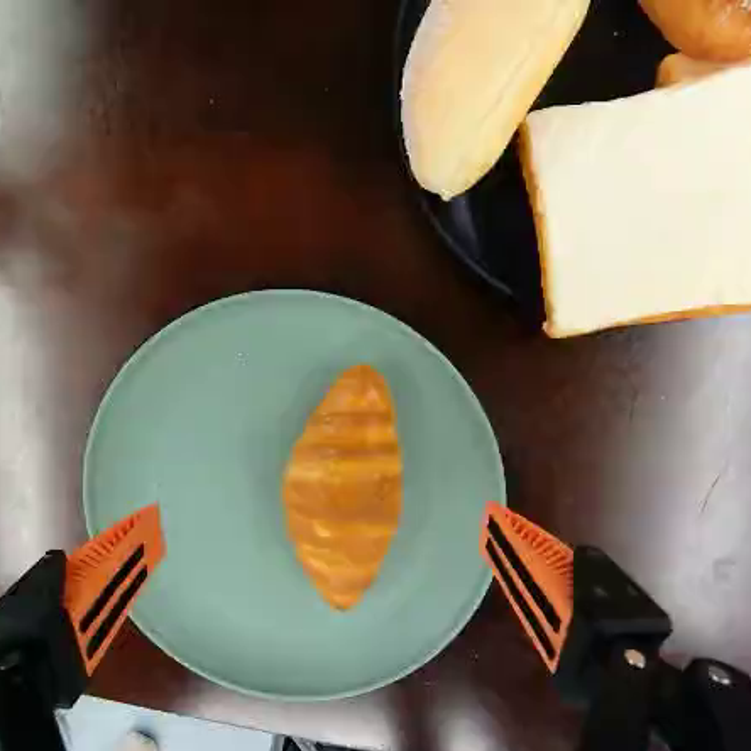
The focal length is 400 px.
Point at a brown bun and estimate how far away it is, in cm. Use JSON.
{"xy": [734, 22], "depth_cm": 15.6}
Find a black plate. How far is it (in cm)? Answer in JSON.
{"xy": [484, 219], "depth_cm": 22.1}
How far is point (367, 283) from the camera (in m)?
0.240
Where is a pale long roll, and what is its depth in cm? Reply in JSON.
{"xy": [481, 83], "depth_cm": 16.9}
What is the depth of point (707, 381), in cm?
23.0
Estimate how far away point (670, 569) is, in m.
0.247
